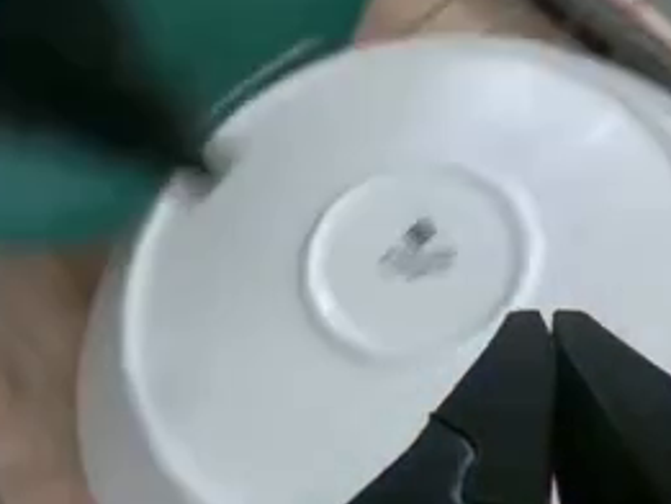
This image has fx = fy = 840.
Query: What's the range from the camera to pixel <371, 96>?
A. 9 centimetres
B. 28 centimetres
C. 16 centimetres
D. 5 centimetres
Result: B
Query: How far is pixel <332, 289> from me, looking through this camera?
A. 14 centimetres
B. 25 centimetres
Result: B
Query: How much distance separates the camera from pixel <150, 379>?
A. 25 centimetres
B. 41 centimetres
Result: A
